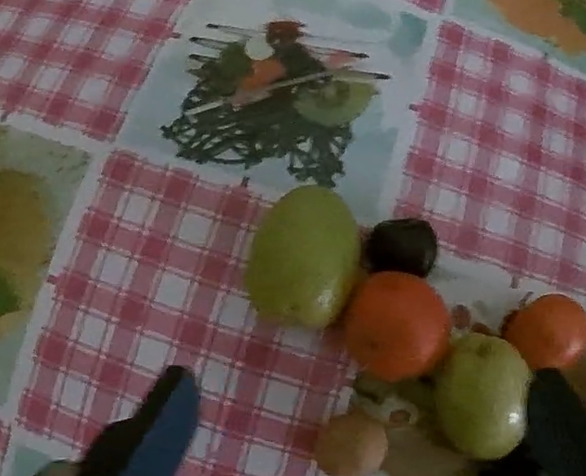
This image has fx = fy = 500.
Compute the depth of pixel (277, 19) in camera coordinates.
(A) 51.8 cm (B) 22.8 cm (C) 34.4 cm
B

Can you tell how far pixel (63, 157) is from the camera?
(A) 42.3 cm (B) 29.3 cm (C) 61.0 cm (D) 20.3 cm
D

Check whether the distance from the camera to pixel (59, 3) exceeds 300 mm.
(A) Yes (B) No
B

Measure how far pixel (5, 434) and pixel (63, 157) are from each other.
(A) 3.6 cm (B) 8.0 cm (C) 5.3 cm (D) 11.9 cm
D

